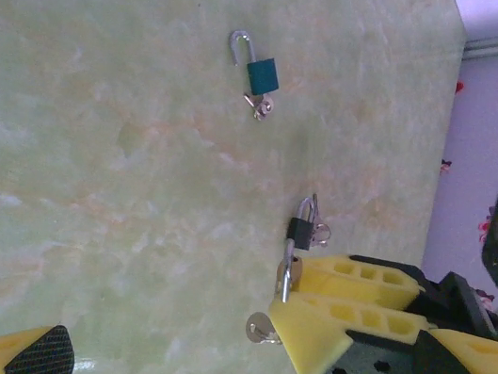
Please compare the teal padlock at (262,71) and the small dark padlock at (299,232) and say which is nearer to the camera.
teal padlock
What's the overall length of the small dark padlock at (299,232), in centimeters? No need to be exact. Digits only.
5
